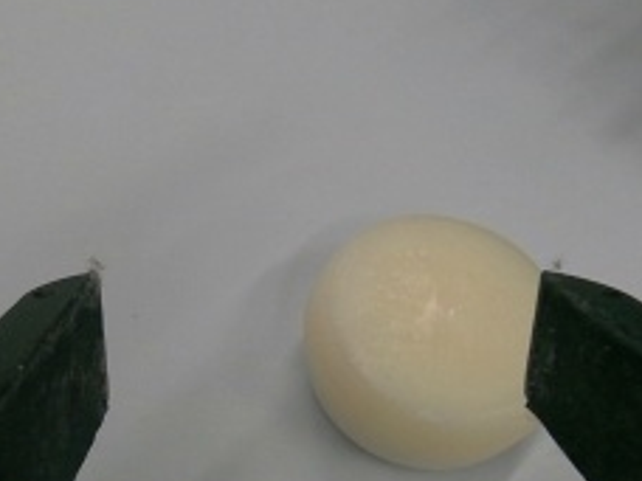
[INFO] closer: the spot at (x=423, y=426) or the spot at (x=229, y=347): the spot at (x=423, y=426)
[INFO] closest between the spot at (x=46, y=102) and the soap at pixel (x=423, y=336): the soap at pixel (x=423, y=336)
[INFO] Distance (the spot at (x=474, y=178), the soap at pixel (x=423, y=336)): 101 millimeters
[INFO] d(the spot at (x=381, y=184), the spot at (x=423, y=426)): 105 millimeters
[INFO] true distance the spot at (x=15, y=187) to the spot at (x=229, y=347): 97 millimeters
